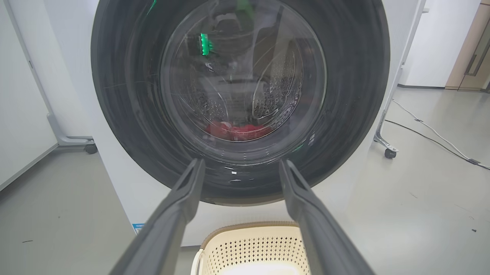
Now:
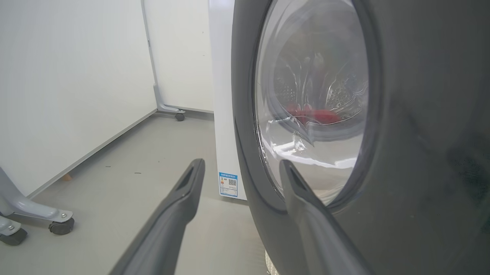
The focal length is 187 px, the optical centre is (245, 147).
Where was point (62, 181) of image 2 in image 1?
out of view
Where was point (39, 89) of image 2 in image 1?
out of view
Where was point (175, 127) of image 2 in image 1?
[84, 164]
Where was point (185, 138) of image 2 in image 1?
[99, 176]
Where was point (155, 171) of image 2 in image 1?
[53, 233]
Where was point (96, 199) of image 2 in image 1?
out of view
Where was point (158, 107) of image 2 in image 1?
[59, 142]
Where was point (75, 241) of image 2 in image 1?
out of view
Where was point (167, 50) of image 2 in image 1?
[57, 70]
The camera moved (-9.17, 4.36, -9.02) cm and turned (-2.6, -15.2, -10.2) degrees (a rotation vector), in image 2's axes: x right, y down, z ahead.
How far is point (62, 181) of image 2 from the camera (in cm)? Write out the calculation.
Same point in image 1: out of view, so can't triangulate
Depth ≈ 74.0 cm
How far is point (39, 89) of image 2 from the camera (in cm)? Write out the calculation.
Same point in image 1: out of view, so can't triangulate
Depth ≈ 57.2 cm
